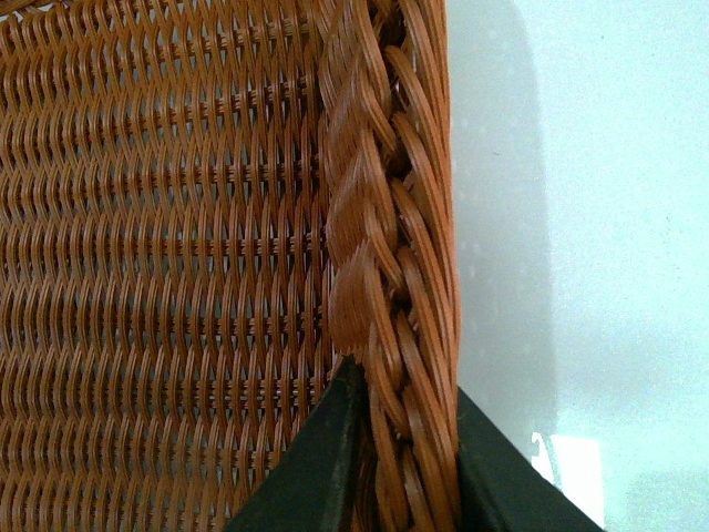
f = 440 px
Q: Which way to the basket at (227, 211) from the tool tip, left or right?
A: My answer: left.
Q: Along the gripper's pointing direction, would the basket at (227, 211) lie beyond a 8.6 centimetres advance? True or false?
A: false
